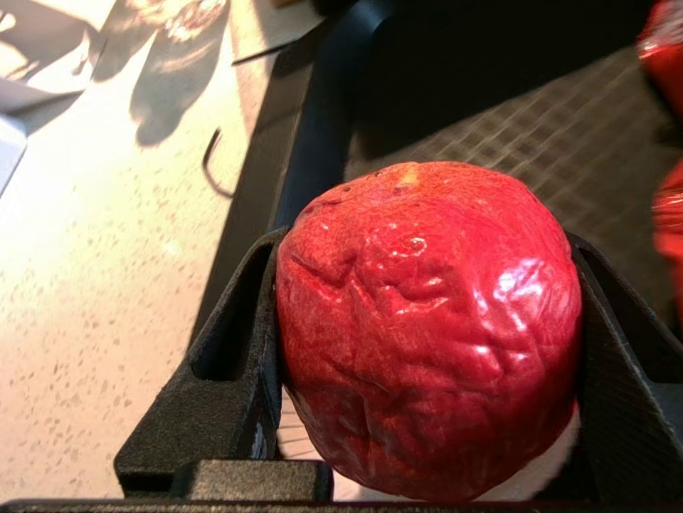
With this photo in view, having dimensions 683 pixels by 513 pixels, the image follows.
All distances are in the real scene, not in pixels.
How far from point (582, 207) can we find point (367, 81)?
14.7cm

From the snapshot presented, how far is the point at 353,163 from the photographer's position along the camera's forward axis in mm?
248

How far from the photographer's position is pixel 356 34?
0.277 m

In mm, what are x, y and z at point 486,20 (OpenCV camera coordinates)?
(79, -129, 246)

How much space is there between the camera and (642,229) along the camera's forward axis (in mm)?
164

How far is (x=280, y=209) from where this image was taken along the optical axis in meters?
0.212

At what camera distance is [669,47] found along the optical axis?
6.32 inches

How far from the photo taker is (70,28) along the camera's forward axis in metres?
0.446

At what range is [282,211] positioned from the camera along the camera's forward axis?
212 millimetres

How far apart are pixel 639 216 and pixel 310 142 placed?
0.499 feet

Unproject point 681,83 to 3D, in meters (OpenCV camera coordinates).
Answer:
(0.127, -0.065, 0.162)

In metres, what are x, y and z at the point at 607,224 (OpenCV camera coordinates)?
(0.103, -0.013, 0.170)

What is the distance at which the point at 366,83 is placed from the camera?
26.9cm

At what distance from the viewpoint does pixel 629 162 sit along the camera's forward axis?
17.7cm

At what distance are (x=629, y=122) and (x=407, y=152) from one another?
0.331 ft
